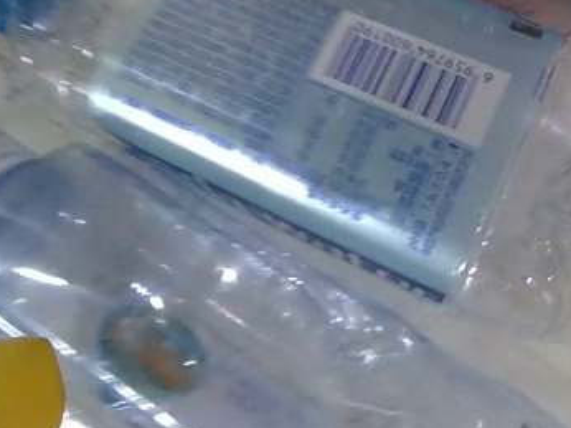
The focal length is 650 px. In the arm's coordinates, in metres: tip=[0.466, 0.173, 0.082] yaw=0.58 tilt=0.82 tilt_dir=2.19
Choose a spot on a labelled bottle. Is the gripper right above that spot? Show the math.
Labelled bottle: at (448, 142)
Going straight down, the gripper lands at: (393, 382)
Offset right in the image ≈ 0.012 m
Offset up in the image ≈ 0.036 m
Image right, in the arm's axes = (cos(yaw), sin(yaw)) = (cos(0.58), sin(0.58)) = (0.836, 0.548)
Image up, in the arm's axes = (-sin(yaw), cos(yaw)) = (-0.548, 0.836)
Move = offset right * image right + offset up * image up = 0.012 * (0.836, 0.548) + 0.036 * (-0.548, 0.836) = (-0.010, 0.037) m
New position = tip + move = (0.466, 0.173) + (-0.010, 0.037) = (0.456, 0.210) m
Length of the move = sqrt((-0.010)^2 + 0.037^2) = 0.038 m
Lined up (within 0.02 m)? 0.038 >= 0.02, so no
